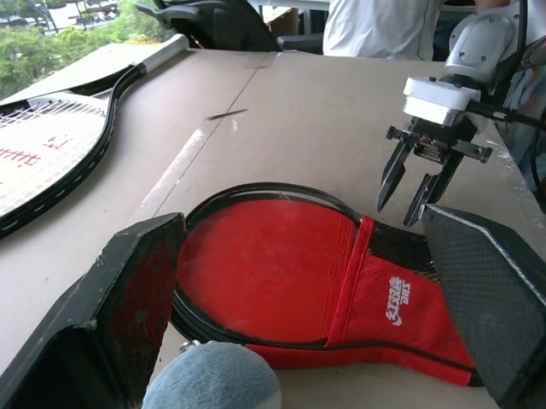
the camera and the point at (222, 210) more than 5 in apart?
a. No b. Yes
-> b. Yes
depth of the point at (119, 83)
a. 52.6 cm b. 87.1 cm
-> a. 52.6 cm
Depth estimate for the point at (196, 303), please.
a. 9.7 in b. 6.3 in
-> a. 9.7 in
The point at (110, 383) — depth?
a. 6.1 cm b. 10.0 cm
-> a. 6.1 cm
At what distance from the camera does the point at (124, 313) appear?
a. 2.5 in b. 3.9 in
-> a. 2.5 in
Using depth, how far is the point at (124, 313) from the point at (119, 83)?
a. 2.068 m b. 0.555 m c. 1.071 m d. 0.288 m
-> b. 0.555 m
